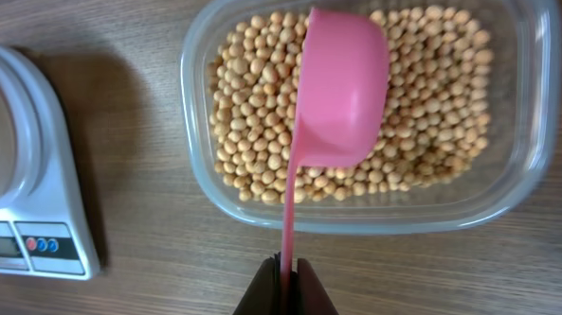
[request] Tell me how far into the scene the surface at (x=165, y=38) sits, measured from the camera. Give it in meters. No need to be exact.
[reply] 0.23 meters
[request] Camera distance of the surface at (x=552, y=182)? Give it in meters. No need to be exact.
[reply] 0.18 meters
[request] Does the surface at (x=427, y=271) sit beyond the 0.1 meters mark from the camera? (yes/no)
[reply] yes
